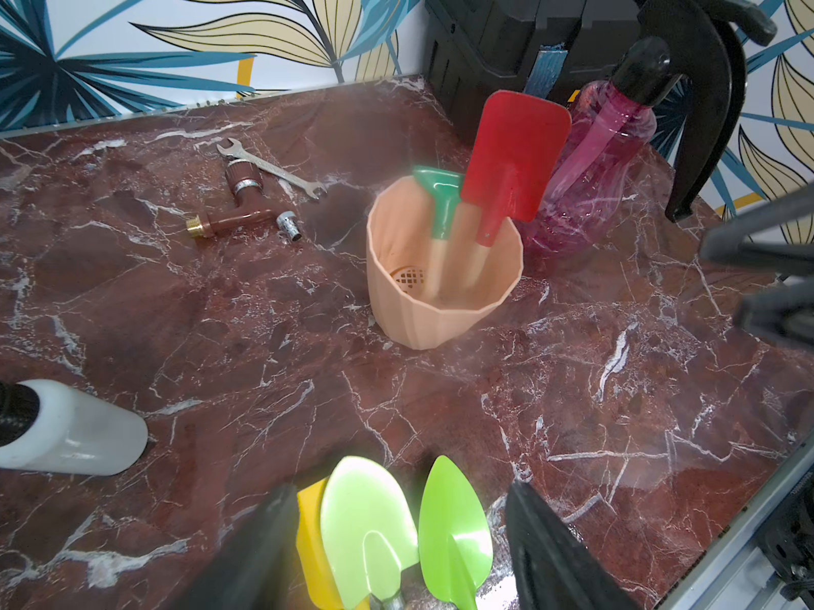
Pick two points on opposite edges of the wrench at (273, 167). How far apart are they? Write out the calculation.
Actual size: about 13.3 cm
Endpoints: (228, 146), (324, 192)
Size in pixels = sqrt((324 - 228)^2 + (192 - 146)^2) = 106 px
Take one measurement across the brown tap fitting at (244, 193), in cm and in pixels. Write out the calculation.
Actual size: about 7.2 cm
Endpoints: (244, 225), (246, 160)
Size in pixels = sqrt((246 - 244)^2 + (225 - 160)^2) = 65 px
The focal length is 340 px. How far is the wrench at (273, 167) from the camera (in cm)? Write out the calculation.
Depth = focal length * actual size / size in pixels = 340 * 13.3 / 106 = 42.7 cm
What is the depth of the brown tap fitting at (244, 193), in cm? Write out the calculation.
Depth = focal length * actual size / size in pixels = 340 * 7.2 / 65 = 37.7 cm
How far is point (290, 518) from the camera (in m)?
0.088
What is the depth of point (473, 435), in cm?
34.8
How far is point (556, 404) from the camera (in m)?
0.378
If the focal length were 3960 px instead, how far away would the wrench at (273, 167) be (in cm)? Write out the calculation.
Depth = focal length * actual size / size in pixels = 3960 * 13.3 / 106 = 496.9 cm
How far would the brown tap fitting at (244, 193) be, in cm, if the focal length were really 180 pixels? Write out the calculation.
Depth = focal length * actual size / size in pixels = 180 * 7.2 / 65 = 19.9 cm
